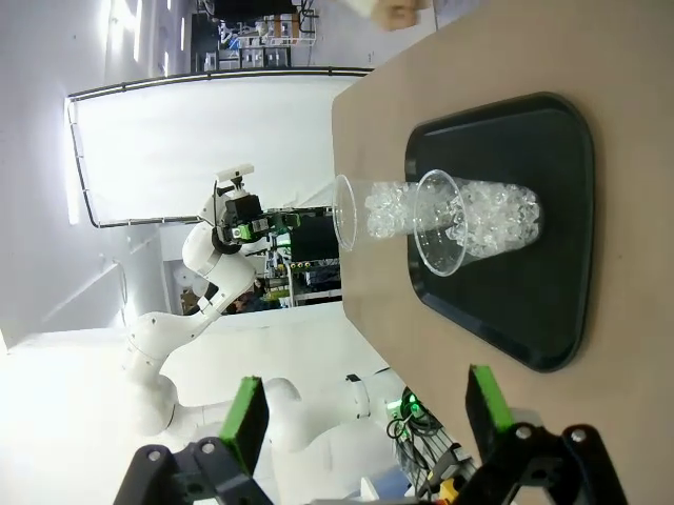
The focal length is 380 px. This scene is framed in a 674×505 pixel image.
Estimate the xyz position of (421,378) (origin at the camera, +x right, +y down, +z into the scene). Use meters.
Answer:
(0.147, 0.198, 0.622)

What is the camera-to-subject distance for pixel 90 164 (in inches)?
85.78

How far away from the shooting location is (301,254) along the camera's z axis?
2.786 meters

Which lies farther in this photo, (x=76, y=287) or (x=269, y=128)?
(x=76, y=287)

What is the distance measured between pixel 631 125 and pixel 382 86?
48.7 cm

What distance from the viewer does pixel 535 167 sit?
32.3cm

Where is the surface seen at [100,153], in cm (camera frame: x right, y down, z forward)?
(-162.4, -75.9, 217.3)

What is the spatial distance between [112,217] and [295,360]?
1629 mm

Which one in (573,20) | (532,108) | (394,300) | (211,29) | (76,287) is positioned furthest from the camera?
(211,29)

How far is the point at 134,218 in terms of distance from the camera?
7.681 feet

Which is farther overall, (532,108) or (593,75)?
(532,108)

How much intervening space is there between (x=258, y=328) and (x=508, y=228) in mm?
1697

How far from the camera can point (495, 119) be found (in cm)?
36.4

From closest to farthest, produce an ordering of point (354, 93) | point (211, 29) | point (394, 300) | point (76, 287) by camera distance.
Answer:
point (394, 300)
point (354, 93)
point (76, 287)
point (211, 29)

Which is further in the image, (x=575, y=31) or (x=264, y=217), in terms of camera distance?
(x=264, y=217)

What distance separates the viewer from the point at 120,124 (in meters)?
2.149

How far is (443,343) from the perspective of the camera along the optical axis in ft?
1.770

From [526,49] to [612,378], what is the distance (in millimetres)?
316

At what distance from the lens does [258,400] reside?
13.0 centimetres

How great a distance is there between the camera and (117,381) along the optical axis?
1748 millimetres

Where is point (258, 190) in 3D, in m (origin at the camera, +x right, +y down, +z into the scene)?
(-0.519, -0.481, 2.444)

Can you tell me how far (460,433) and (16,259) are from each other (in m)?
2.765

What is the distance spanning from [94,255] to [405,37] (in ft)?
10.975
